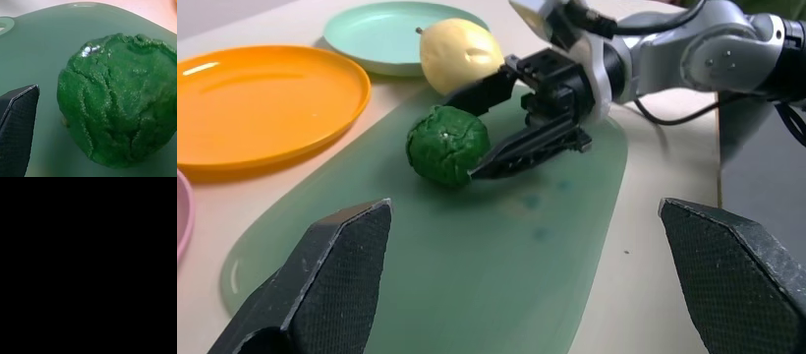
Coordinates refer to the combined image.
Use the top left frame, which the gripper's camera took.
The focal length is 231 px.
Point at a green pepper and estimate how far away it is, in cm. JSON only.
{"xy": [124, 97], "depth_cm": 8.4}
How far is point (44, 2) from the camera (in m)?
0.243
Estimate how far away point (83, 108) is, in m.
0.087
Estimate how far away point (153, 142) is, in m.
0.090
